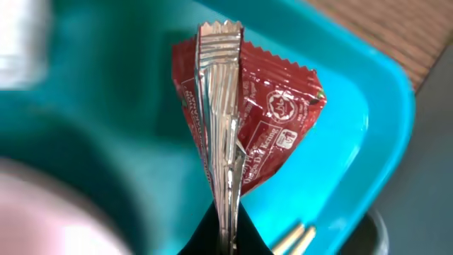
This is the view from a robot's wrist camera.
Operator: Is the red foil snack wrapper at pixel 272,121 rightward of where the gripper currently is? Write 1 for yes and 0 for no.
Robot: 1
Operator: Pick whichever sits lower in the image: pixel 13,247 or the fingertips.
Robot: pixel 13,247
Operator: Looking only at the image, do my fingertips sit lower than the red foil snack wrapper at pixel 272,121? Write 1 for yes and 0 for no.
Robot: 1
